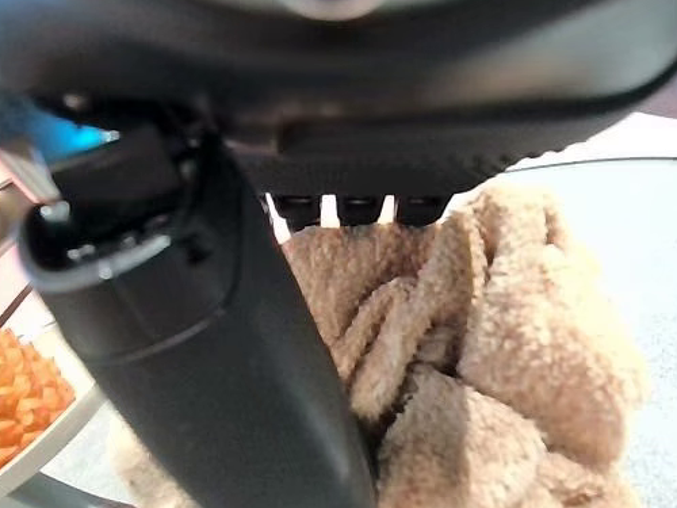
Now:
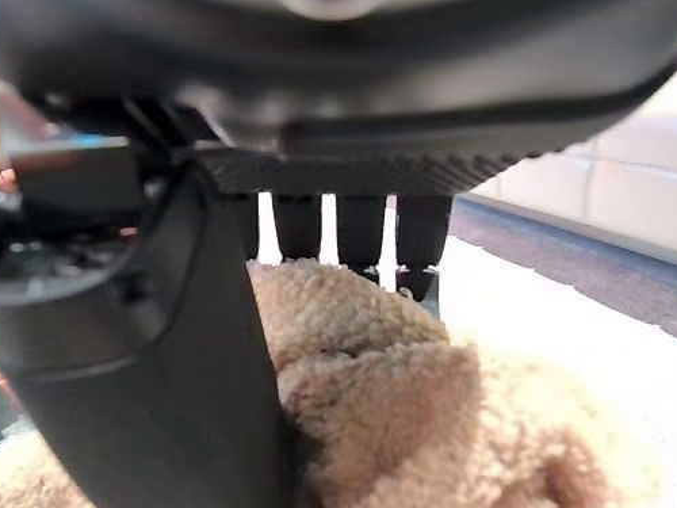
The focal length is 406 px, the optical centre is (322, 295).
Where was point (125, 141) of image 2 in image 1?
moved
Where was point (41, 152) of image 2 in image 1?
moved
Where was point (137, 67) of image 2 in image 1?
on the gripper
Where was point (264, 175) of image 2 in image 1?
on the gripper
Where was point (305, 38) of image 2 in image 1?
on the gripper
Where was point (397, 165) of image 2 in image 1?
on the gripper
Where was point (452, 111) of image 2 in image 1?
on the gripper
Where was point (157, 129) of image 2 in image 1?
on the gripper
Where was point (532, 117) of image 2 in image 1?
on the gripper
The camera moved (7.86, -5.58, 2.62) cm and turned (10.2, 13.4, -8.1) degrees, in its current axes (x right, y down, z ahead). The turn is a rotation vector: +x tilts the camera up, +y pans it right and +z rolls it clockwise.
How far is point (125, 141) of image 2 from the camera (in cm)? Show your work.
In image 1: it moved, so can't triangulate
Depth by eye ≈ 4.9 cm
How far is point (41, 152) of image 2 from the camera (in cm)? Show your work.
In image 1: it moved, so can't triangulate
Depth by eye ≈ 4.7 cm
